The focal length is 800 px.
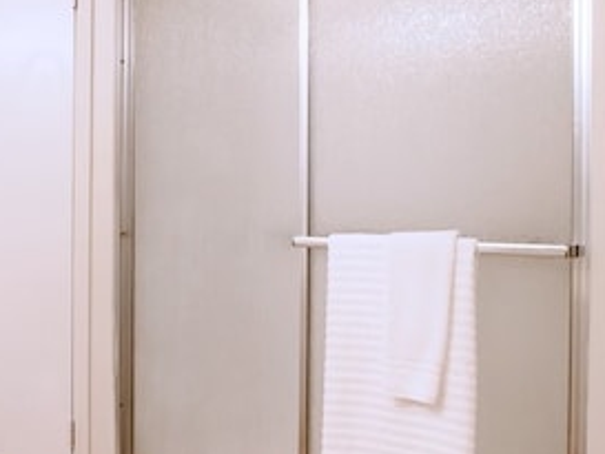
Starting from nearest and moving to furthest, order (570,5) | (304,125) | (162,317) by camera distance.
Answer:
(570,5), (304,125), (162,317)

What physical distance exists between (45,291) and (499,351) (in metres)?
1.42

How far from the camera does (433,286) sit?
5.91ft

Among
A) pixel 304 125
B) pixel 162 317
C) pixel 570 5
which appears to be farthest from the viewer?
pixel 162 317

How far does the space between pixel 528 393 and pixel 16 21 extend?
1.86m

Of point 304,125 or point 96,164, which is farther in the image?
point 96,164

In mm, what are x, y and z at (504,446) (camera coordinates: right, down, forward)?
(432, 476, 1866)

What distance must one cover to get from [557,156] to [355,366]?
652mm

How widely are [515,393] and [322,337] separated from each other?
51 centimetres

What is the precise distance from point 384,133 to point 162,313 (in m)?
0.96

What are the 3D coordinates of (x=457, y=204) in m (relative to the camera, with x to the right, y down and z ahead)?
(0.34, -0.05, 1.88)

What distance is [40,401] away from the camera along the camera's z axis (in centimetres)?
254

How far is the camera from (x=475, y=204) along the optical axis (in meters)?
1.86

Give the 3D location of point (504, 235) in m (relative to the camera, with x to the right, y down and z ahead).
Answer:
(0.43, 0.02, 1.83)

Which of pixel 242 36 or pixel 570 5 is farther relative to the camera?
pixel 242 36

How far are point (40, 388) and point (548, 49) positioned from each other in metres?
1.81

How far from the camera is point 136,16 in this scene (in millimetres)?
2518

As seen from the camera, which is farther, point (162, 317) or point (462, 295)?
point (162, 317)

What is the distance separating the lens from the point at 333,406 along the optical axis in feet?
6.46

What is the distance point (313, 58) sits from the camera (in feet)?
6.89

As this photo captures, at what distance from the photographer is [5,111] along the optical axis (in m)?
2.50

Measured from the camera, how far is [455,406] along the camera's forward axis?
70.2 inches

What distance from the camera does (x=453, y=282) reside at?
70.3 inches
